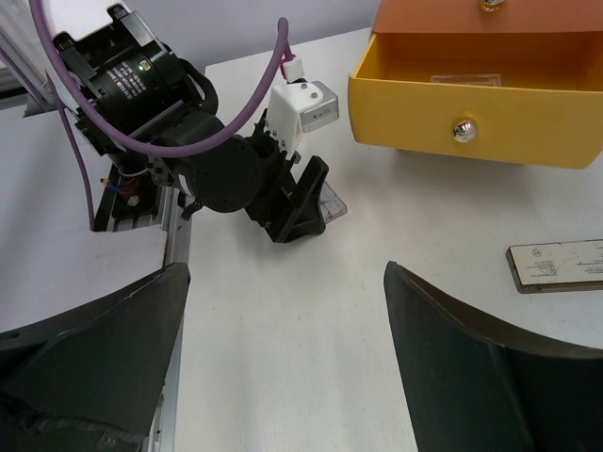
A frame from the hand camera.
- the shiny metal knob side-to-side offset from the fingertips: right 5.8 in
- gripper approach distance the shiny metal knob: 7.7 in
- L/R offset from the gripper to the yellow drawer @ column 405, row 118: right 4.1 in
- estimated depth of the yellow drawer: 13.9 in
